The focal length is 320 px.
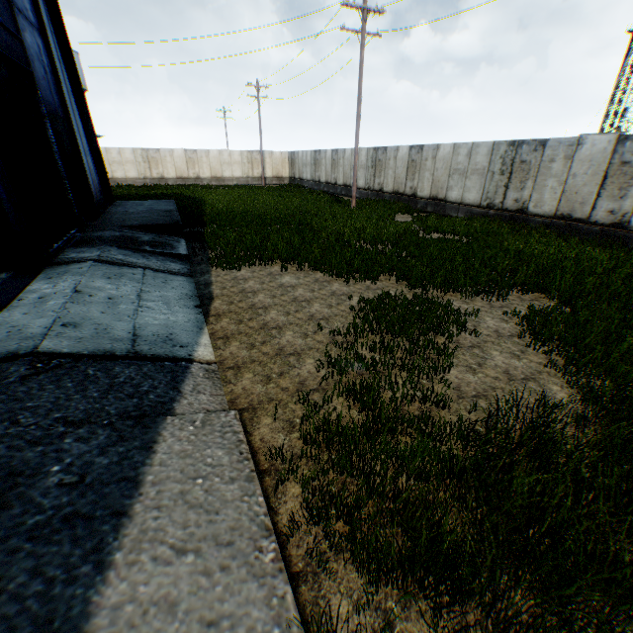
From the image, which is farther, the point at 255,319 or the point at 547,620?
the point at 255,319

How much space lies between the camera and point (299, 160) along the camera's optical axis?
35969 mm

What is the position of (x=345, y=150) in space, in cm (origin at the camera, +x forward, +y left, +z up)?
(2666, -246, 1395)

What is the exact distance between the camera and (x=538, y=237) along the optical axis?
456 inches

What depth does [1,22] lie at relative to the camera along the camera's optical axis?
7.45 meters

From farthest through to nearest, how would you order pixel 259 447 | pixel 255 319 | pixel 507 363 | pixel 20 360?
pixel 255 319
pixel 507 363
pixel 20 360
pixel 259 447

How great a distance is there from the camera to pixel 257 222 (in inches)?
578

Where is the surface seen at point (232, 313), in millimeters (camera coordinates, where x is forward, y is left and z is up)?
(6688, 1766, 73)

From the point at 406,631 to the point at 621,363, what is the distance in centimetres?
518

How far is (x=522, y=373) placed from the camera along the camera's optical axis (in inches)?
193

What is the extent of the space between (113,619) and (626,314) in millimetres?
8962

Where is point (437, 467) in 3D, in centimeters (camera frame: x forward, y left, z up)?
(306, -117, -146)

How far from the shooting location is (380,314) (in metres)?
6.34

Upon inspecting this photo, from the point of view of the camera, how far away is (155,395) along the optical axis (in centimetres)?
396

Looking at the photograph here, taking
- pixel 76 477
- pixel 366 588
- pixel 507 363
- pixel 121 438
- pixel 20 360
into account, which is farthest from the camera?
pixel 507 363

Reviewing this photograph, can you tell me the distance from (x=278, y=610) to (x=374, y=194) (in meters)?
25.0

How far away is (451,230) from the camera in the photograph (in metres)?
13.5

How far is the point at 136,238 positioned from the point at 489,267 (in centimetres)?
1090

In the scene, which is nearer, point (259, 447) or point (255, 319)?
point (259, 447)

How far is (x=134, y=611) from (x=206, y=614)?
0.44 metres

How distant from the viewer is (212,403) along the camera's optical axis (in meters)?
4.14

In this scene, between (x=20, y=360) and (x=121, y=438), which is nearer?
(x=121, y=438)

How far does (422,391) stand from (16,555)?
404 cm
